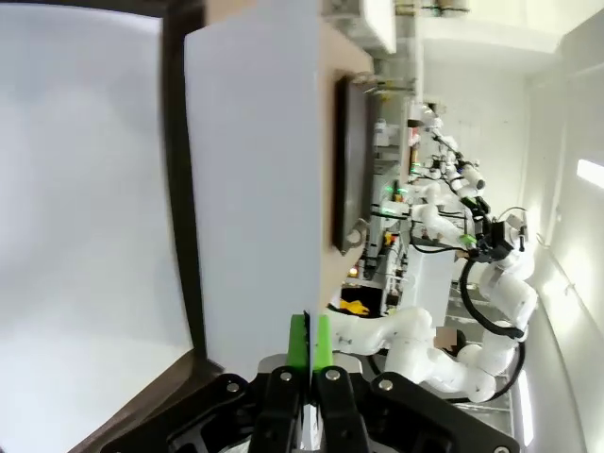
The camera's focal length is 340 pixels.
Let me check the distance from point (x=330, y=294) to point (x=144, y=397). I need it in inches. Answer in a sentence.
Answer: Point (x=144, y=397) lies at a distance from point (x=330, y=294) of about 23.5 inches.
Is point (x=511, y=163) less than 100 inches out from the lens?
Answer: no
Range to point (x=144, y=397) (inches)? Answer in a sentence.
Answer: From the viewpoint of this photo, point (x=144, y=397) is 10.0 inches away.
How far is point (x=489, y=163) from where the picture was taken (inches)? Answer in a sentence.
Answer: Point (x=489, y=163) is at a depth of 185.4 inches.
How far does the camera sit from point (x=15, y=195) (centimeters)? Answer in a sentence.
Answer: The depth of point (x=15, y=195) is 13.7 centimeters.
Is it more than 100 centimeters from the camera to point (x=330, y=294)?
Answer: no
